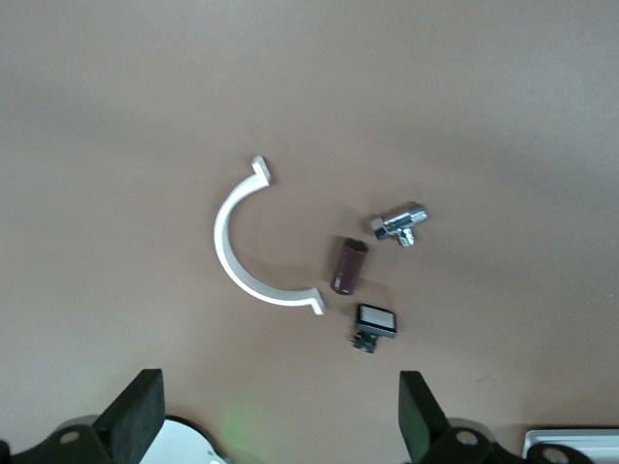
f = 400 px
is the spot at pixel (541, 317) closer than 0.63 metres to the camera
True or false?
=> true
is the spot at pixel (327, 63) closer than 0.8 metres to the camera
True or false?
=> true
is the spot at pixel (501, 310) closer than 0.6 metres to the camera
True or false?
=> true
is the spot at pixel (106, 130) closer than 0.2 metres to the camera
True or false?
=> false
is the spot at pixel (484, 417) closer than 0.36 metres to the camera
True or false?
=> false
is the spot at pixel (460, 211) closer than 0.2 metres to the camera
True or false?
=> false
